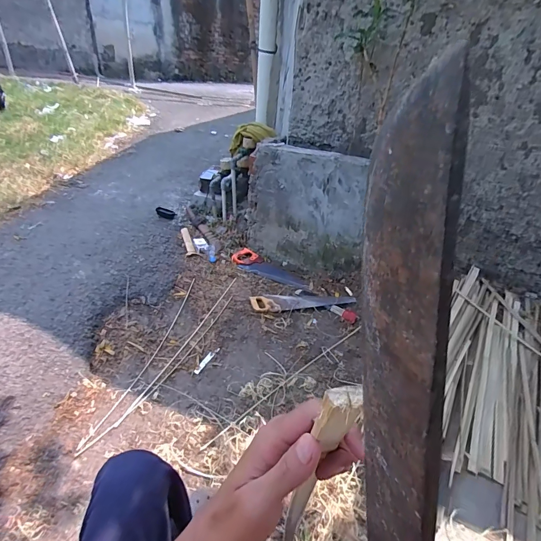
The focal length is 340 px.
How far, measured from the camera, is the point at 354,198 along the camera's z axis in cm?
167.0

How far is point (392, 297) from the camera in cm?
171.3

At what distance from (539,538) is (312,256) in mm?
1381

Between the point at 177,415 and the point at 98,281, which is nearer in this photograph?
the point at 177,415

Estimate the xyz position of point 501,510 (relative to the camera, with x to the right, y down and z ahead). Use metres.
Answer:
(0.688, 0.714, 1.015)

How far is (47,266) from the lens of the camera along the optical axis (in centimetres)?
168.5

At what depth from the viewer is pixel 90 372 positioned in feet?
4.230

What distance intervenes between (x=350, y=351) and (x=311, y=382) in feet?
0.852

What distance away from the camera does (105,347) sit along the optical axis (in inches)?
54.95

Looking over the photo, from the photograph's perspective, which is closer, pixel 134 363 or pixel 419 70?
pixel 134 363

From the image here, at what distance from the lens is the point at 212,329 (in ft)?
5.075

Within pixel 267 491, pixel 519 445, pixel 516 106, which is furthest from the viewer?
pixel 516 106

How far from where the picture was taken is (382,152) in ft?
5.735

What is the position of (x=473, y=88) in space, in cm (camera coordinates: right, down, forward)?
(91.1, -81.8, 153.3)

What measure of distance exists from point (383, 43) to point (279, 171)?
72.2 cm

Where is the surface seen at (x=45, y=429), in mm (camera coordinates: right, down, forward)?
(-734, 518, 1115)

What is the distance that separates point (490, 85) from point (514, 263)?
93.4cm

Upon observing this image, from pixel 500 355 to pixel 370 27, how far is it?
5.058 feet

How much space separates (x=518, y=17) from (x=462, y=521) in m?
1.842

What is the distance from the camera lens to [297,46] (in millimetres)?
1667

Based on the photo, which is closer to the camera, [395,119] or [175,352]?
[175,352]

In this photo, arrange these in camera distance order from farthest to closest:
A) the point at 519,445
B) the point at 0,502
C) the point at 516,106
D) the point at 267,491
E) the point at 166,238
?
the point at 166,238, the point at 516,106, the point at 519,445, the point at 0,502, the point at 267,491

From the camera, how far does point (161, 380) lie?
131.5cm
